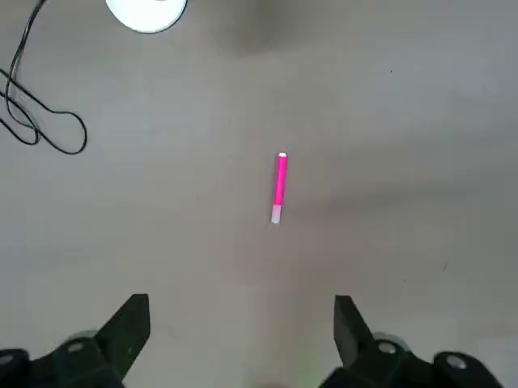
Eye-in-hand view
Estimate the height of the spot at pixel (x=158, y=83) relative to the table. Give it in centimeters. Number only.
0.0
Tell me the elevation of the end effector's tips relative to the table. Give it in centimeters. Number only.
43.8
